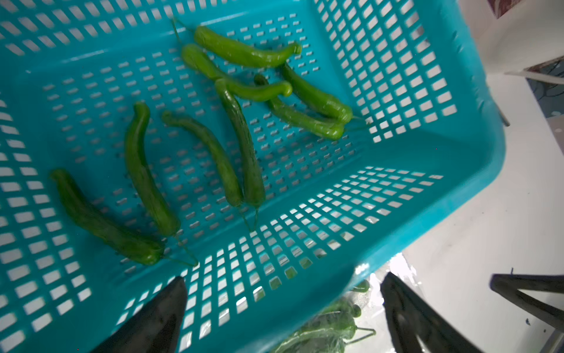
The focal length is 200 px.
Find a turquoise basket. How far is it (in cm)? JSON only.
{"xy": [359, 193], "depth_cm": 16.7}
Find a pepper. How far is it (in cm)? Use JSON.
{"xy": [236, 52], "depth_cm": 18.5}
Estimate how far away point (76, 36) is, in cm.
16.3
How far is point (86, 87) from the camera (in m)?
0.17
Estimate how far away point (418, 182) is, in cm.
14.5
